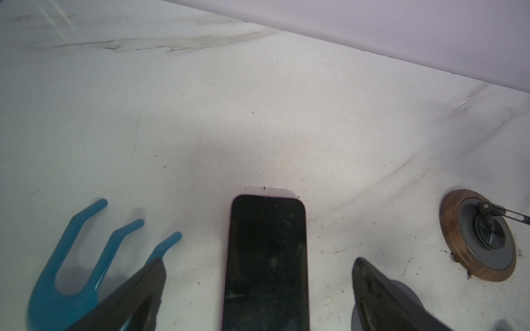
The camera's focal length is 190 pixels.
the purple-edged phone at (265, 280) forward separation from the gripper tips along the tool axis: 3.4 centimetres
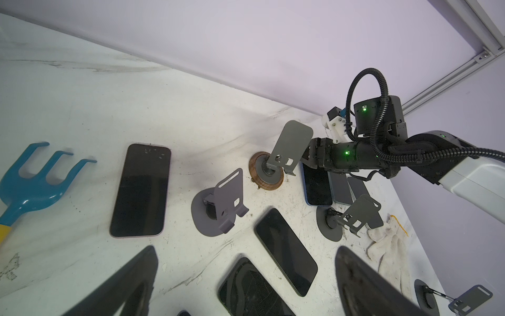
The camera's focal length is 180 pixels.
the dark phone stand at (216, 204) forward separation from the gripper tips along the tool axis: 13.2 centimetres
